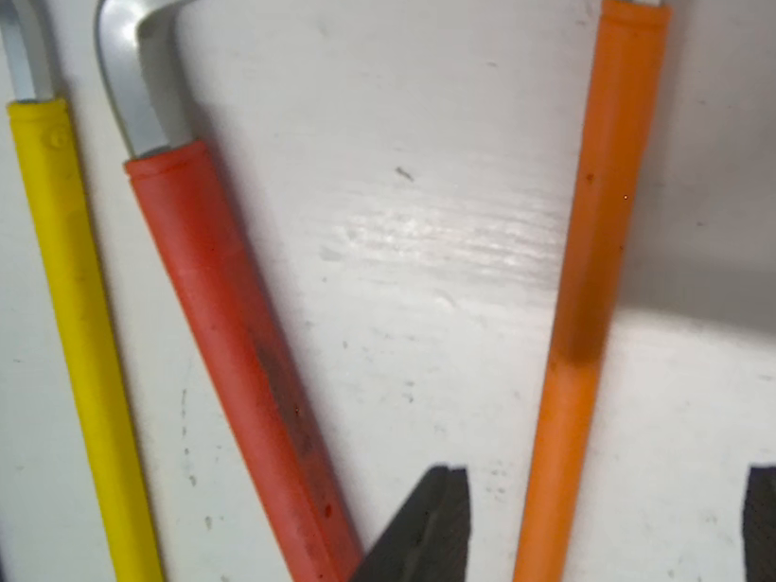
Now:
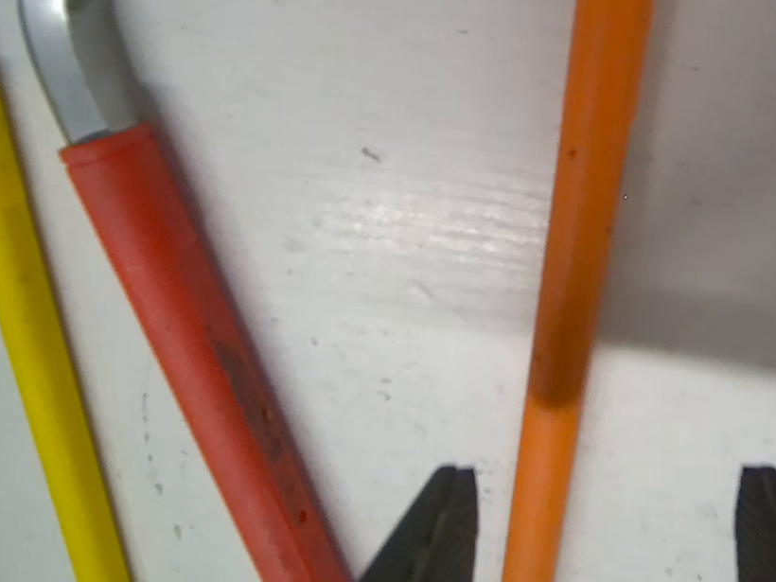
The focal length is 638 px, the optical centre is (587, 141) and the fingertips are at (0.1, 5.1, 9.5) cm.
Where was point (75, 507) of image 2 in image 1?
[115, 495]
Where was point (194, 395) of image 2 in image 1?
[234, 391]
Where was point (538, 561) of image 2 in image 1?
[549, 558]
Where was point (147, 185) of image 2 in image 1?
[200, 196]
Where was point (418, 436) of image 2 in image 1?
[438, 437]
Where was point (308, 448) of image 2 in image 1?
[335, 445]
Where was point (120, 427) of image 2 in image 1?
[160, 421]
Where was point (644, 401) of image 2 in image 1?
[652, 409]
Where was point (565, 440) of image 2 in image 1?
[576, 443]
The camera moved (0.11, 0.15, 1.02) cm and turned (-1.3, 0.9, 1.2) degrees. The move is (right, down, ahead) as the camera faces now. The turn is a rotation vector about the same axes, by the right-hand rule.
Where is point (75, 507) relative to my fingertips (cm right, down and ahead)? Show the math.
Match in image 1: (115, 495)
Lens distortion: small
With the camera's turn undone = (115, 495) rotated by (1.3, -0.9, -1.2) degrees = (113, 490)
Disparity in x = 113 - 75 = 38 px
Pixels from centre = 113 - 587 = -474 px
Depth = (focal length * move right - pixels from centre * move ahead) / disparity = (638 * 0.11 - (-474) * 1.02) / 38 = (70.18 - (-483.48)) / 38 = 553.66 / 38 = 14.6 cm
Right of the camera ≈ -11.8 cm
Down from the camera ≈ 7.9 cm
Offset = (right, down, depth) - fingertips = (-11.8, 7.9, 14.6) - (0.1, 5.1, 9.5) = (-11.9, 2.8, 5.1) cm
Between the fingers? no
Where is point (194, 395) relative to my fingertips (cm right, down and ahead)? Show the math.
Match in image 1: (234, 391)
Lens distortion: small
With the camera's turn undone = (234, 391) rotated by (1.3, -0.9, -1.2) degrees = (229, 384)
Disparity in x = 229 - 194 = 35 px
Pixels from centre = 229 - 587 = -358 px
Depth = (focal length * move right - pixels from centre * move ahead) / disparity = (638 * 0.11 - (-358) * 1.02) / 35 = (70.18 - (-365.16)) / 35 = 435.34 / 35 = 12.4 cm
Right of the camera ≈ -7.7 cm
Down from the camera ≈ 4.6 cm
Offset = (right, down, depth) - fingertips = (-7.7, 4.6, 12.4) - (0.1, 5.1, 9.5) = (-7.8, -0.5, 2.9) cm
Between the fingers? no
